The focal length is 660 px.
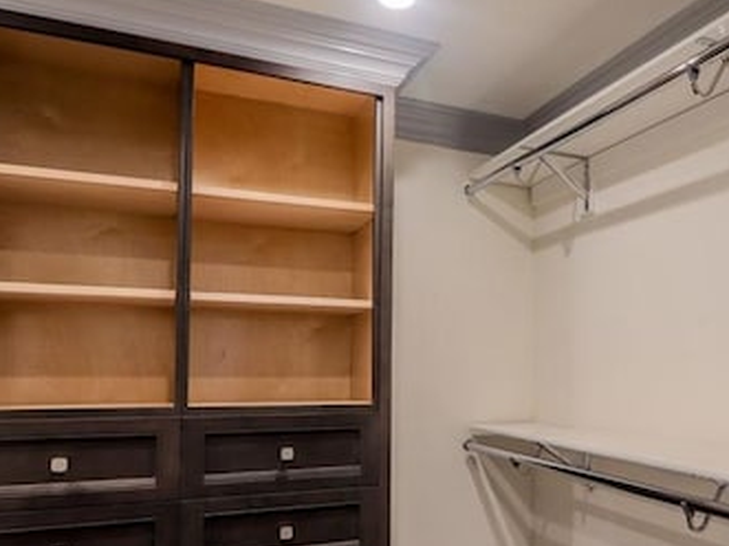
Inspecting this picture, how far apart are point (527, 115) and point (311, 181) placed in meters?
1.02

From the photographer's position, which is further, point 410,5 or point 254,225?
point 254,225

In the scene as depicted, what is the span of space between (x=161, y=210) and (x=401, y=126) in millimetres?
997

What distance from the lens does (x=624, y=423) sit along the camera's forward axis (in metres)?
2.20

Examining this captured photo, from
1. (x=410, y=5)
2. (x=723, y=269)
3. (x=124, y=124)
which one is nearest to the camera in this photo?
(x=723, y=269)

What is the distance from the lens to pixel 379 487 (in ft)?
7.13

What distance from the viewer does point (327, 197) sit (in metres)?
2.67

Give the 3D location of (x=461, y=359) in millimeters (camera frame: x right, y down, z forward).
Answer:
(421, 376, 2804)

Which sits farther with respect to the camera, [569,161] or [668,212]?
[569,161]

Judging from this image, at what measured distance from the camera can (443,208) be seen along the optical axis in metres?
2.86

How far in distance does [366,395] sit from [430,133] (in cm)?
120

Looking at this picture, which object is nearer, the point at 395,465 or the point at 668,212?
the point at 668,212

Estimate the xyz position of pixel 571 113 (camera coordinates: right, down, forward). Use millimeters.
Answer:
(640, -490, 2014)

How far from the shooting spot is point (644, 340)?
2.13m

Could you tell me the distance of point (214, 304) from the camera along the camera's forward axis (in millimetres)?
2325

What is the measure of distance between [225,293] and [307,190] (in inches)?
20.5

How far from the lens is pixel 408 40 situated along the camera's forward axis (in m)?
2.32

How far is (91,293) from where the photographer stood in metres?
2.14

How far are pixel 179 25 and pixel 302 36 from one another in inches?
14.1

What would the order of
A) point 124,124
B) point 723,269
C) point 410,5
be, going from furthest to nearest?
point 124,124, point 410,5, point 723,269

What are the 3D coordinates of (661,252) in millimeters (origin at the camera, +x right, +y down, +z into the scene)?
(983, -73, 2073)

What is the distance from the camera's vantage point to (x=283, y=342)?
100 inches

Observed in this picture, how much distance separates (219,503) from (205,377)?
531mm
